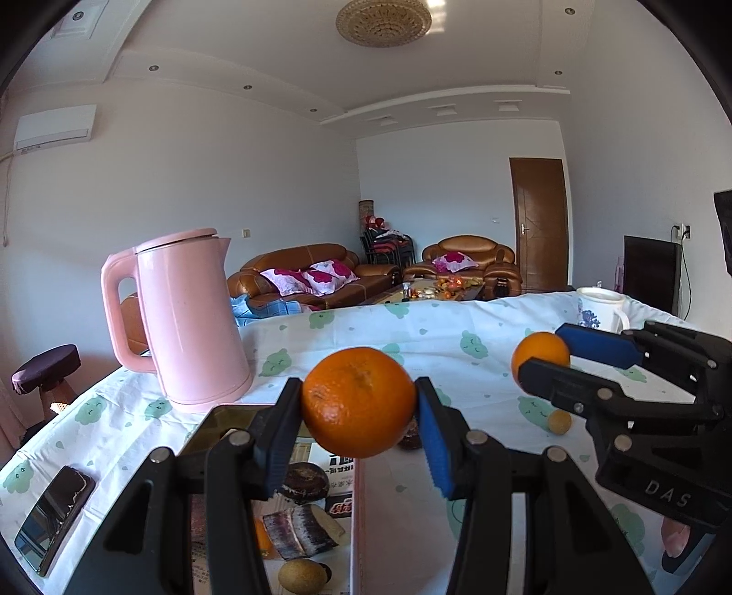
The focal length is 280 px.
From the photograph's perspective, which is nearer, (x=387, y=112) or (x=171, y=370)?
(x=171, y=370)

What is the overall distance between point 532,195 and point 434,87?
213.6 centimetres

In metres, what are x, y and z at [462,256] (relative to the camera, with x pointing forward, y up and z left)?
(3.432, 0.733, -1.360)

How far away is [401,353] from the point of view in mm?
424

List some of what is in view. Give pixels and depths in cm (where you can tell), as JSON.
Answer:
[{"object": "dark fruit", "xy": [410, 440]}, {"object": "dimpled orange mandarin", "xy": [352, 412], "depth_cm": 9.3}, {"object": "phone", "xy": [55, 517]}, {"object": "open pink-sided tin", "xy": [229, 412], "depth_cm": 25.4}, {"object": "small yellow fruit", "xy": [559, 421], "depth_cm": 20.8}, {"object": "pink kettle", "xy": [188, 316], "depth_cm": 29.7}]

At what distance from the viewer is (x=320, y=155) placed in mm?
3696

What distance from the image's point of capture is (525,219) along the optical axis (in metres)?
3.54

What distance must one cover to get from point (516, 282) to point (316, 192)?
9.626ft

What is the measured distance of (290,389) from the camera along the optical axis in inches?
4.08

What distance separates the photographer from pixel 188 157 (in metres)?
2.00

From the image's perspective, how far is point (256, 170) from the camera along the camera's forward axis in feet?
9.08

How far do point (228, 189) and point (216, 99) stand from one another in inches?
44.24

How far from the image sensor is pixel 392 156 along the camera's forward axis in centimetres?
422.4

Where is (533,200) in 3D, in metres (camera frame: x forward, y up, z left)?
(3.392, 1.715, -2.666)

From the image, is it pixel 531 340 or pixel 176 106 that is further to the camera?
pixel 176 106

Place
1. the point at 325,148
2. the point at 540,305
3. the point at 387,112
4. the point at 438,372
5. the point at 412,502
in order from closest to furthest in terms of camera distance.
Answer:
1. the point at 412,502
2. the point at 438,372
3. the point at 540,305
4. the point at 387,112
5. the point at 325,148

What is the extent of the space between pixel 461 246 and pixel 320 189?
2184mm

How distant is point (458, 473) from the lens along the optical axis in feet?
0.21
